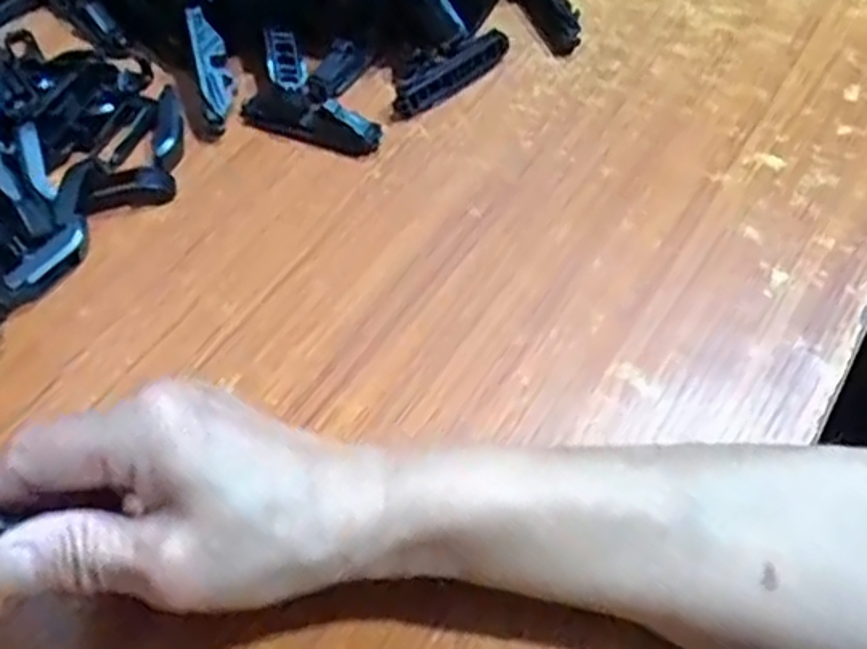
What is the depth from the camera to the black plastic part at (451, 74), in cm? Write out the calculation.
Edge pixels: (392, 103), (508, 39)
True span across the line of sight ≈ 7.2 cm
Span in pixels = √((508 − 392)² + (103 − 39)²) = 132 px
Focal length ≈ 920 px
Depth = focal length × true span / span in pixels = 920 × 7.2 / 132 = 50.2 cm
